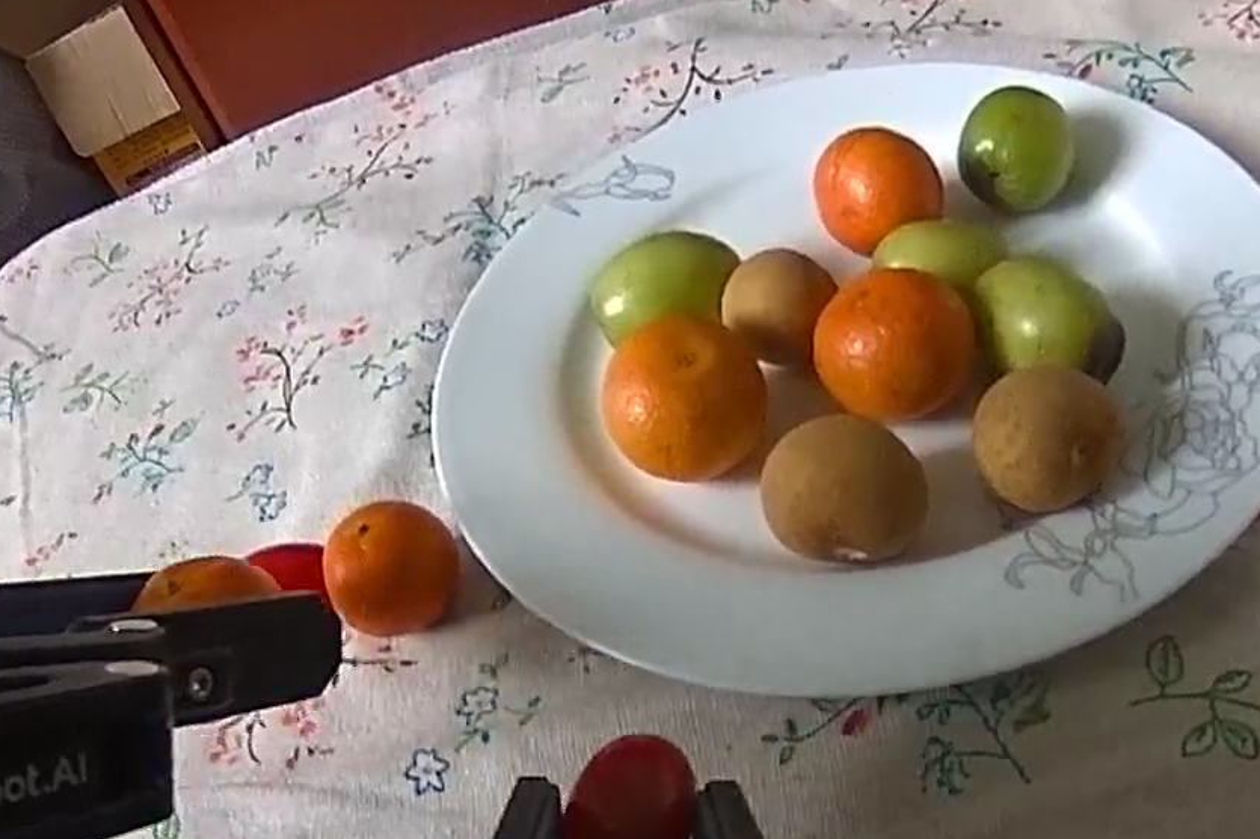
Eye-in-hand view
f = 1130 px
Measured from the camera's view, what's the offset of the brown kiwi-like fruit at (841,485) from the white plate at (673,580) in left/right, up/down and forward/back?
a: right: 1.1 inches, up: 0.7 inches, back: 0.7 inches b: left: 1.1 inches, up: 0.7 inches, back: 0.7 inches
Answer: a
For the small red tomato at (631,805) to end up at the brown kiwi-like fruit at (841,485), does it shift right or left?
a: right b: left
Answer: a
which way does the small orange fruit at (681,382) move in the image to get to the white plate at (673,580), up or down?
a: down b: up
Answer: a
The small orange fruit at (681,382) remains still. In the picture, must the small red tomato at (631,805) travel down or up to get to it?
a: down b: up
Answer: b
